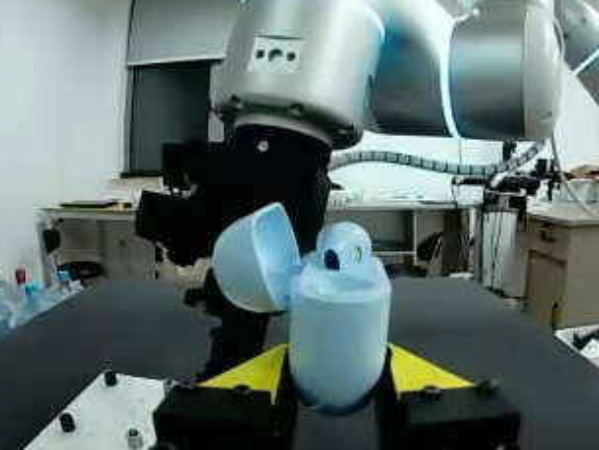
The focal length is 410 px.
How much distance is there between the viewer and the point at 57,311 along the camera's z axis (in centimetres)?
51.8

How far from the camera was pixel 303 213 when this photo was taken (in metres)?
0.22

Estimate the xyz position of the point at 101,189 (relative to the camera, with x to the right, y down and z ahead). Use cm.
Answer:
(-157.4, -25.3, 300.2)

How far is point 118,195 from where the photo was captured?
118.41 inches

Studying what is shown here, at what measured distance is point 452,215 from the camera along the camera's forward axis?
252.0 centimetres

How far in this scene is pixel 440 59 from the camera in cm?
26.3

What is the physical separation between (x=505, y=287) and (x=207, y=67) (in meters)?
2.64

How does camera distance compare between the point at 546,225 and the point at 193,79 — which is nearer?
the point at 546,225

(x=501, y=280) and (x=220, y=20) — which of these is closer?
(x=501, y=280)

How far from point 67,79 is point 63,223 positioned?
1052 mm

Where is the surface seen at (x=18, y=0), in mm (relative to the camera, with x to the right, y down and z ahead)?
(-1804, -1332, 1859)

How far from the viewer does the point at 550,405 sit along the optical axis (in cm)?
27.6

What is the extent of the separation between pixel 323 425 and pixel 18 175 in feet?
8.45

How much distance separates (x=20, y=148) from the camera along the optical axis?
212.3 cm

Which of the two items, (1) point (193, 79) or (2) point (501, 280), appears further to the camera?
(1) point (193, 79)

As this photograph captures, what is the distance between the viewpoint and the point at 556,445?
0.736 ft

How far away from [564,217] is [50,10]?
129.72 inches

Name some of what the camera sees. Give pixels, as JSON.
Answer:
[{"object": "case", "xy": [336, 325]}]
